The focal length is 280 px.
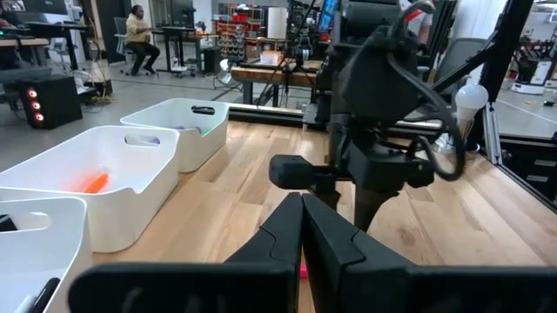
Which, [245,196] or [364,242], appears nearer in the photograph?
[364,242]

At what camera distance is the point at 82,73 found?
11.641 feet

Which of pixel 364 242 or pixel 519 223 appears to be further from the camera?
pixel 519 223

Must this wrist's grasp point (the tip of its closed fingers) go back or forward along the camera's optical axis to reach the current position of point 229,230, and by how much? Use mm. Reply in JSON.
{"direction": "forward", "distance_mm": 248}

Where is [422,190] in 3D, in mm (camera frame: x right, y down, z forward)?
(242, 54, 477)

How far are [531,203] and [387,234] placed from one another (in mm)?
295

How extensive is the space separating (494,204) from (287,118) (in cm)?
48.2

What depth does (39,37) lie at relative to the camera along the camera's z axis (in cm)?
307.3

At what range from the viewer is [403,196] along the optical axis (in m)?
0.457

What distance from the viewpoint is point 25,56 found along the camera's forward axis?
293.1 cm

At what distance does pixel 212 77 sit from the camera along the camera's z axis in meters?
4.827

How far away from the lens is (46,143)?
2458mm

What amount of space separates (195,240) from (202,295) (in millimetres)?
326

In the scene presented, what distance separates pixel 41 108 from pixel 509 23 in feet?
11.363

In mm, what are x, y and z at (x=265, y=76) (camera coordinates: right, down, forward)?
(-95, -508, 1723)

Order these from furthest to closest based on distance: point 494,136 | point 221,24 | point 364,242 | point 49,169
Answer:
point 221,24 → point 494,136 → point 49,169 → point 364,242

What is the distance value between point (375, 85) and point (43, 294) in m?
0.343

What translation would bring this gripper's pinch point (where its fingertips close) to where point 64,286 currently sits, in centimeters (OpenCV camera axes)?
(-17.1, 7.6, 9.9)

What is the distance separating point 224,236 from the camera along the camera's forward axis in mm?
345

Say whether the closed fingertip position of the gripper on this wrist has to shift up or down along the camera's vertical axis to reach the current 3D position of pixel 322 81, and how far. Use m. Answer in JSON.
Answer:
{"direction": "up", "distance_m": 0.202}

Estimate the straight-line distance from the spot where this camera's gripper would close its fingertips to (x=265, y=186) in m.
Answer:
0.355

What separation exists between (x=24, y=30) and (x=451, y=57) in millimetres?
4436

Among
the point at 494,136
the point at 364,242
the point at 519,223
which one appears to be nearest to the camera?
the point at 364,242

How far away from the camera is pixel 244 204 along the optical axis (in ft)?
1.343

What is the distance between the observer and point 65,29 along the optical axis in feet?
11.095

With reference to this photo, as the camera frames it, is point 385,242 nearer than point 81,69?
Yes

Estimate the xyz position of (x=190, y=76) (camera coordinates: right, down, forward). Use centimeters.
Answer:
(-171.2, -157.6, 532.7)
